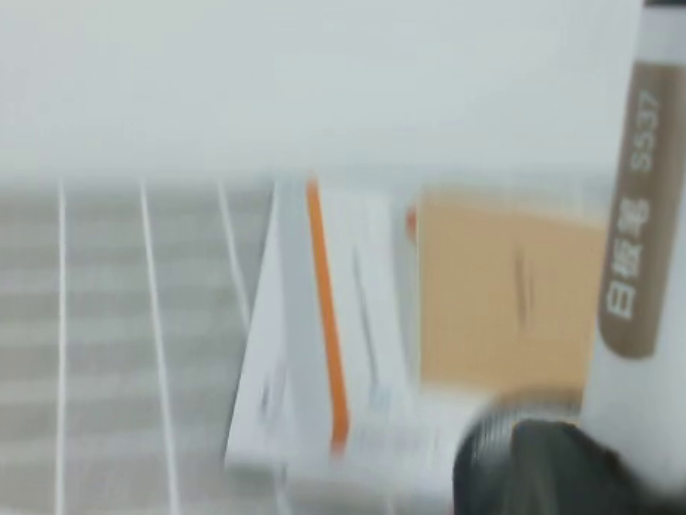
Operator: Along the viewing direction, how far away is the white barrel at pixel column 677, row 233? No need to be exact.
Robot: 4 inches
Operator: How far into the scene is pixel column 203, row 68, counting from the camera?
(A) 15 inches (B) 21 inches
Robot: B
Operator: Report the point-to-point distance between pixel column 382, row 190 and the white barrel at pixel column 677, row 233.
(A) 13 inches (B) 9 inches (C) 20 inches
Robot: C
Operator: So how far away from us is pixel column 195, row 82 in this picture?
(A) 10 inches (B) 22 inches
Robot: B
